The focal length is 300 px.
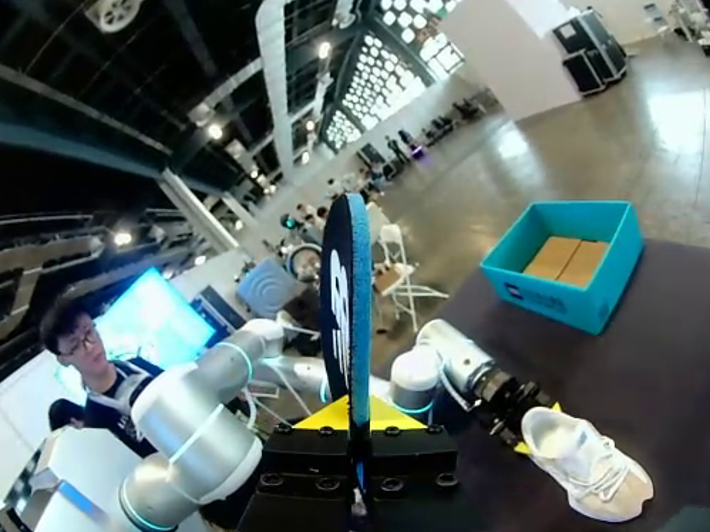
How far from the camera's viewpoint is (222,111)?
5627 millimetres

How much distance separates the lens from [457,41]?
4.491 m

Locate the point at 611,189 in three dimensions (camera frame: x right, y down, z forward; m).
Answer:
(2.190, -0.712, 1.819)

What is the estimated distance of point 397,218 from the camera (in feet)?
18.801

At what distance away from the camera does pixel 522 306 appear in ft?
2.361

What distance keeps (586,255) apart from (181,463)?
988 mm

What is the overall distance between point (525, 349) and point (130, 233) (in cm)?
794.5

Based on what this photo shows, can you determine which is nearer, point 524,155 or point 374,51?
point 524,155

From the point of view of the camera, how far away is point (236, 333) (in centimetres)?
60.9

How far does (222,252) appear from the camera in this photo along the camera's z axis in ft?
22.317

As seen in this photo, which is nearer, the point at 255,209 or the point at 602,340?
the point at 602,340

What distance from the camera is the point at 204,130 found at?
573.7 cm

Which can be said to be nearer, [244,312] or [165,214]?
[244,312]

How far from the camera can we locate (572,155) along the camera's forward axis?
2679 millimetres

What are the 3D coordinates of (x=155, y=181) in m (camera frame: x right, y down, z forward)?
(-4.527, -2.010, 5.551)

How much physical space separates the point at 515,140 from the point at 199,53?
224.63 inches

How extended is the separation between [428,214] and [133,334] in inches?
169.24
